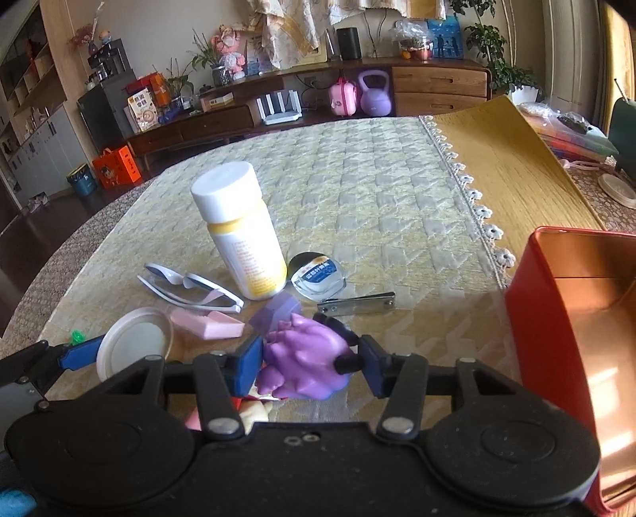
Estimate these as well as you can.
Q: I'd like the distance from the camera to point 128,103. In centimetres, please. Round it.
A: 163 centimeters
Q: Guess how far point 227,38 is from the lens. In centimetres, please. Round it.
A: 140 centimeters
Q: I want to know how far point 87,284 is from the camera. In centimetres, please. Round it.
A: 32 centimeters
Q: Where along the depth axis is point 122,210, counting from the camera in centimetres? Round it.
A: 46 centimeters
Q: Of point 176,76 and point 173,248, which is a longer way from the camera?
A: point 176,76
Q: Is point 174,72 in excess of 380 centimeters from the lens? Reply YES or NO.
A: NO
